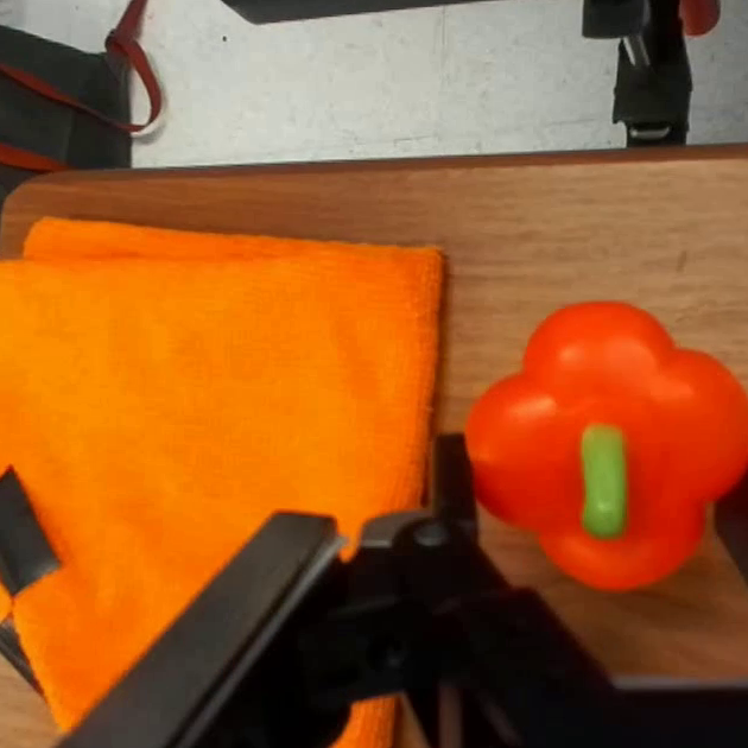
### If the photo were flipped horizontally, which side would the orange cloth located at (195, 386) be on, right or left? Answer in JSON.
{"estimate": "right"}

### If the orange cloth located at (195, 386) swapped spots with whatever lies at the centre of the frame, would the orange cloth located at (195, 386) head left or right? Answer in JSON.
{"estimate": "right"}

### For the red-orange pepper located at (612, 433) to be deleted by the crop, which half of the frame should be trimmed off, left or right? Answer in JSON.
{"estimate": "right"}

